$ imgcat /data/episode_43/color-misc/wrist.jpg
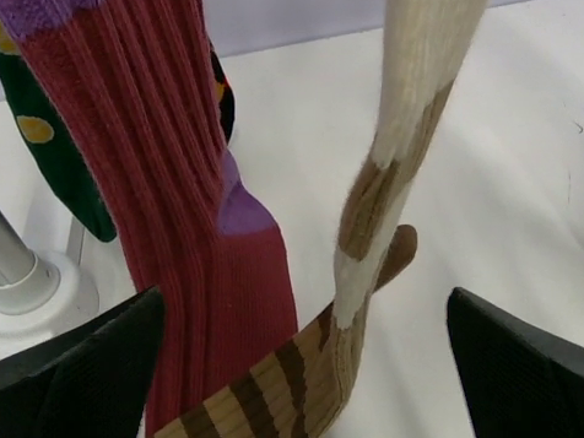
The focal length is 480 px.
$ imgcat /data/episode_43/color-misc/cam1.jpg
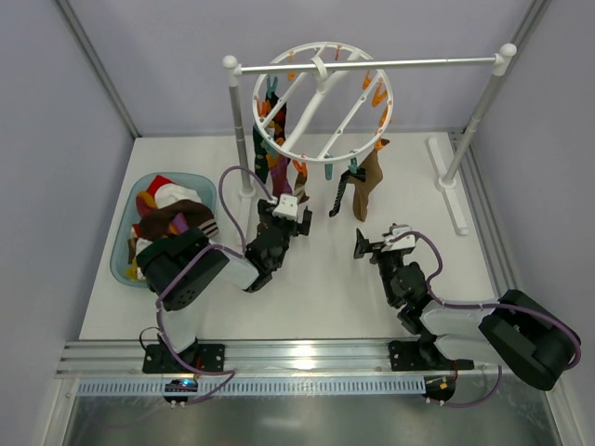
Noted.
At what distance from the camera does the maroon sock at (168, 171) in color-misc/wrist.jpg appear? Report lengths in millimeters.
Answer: 152 millimeters
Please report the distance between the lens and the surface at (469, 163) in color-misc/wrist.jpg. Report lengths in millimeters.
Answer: 339 millimeters
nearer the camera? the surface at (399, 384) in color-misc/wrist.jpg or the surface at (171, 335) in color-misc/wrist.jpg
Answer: the surface at (171, 335) in color-misc/wrist.jpg
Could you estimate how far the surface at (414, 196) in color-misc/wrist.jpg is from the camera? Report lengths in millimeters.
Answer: 323 millimeters
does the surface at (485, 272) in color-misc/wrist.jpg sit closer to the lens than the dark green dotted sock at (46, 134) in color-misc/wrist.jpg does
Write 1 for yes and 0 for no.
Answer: 0
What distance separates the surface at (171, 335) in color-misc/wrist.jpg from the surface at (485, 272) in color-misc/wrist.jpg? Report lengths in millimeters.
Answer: 185 millimeters
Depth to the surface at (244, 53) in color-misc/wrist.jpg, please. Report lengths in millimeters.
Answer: 490 millimeters
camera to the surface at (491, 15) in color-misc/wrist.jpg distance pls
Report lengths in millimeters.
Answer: 479 millimeters
